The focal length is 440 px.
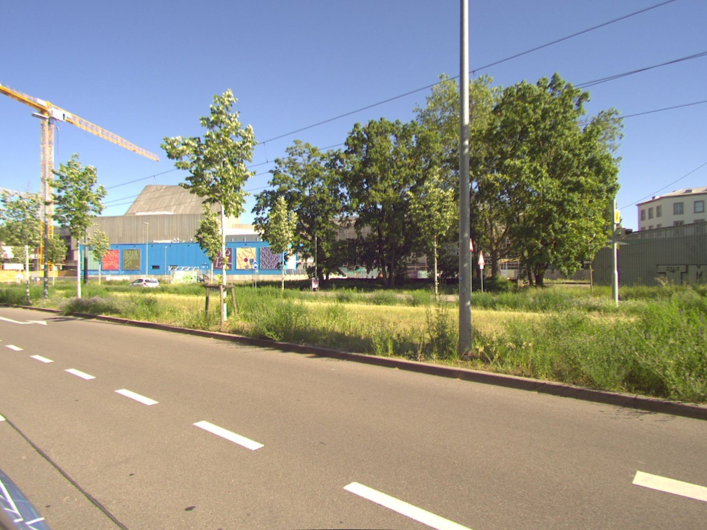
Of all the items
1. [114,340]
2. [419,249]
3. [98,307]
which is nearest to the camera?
[114,340]

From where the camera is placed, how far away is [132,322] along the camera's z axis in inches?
489

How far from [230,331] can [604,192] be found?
29338 millimetres

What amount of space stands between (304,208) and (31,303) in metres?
26.5

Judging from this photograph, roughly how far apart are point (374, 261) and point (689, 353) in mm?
38643

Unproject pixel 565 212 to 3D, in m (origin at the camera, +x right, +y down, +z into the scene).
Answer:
(15.06, -3.65, 31.41)

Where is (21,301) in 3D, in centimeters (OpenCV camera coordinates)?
(-1665, 180, 2194)

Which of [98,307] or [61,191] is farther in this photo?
[61,191]

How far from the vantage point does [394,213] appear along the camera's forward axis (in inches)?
1590

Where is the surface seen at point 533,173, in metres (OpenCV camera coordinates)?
(12.82, -6.37, 31.62)

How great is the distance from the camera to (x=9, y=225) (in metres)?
21.5

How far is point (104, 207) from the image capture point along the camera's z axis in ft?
60.2

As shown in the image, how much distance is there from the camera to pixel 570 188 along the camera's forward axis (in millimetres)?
32904

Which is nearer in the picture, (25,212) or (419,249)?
(25,212)

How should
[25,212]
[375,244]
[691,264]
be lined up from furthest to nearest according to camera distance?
[375,244] → [691,264] → [25,212]

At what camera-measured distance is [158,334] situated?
10.7m

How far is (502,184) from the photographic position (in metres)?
32.2

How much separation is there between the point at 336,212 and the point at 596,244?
2230 centimetres

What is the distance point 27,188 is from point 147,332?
57.8 feet

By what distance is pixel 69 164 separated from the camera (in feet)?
59.0

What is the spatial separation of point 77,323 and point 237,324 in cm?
693

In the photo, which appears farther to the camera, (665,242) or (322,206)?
(322,206)

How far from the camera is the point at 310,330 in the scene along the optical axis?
9062 mm
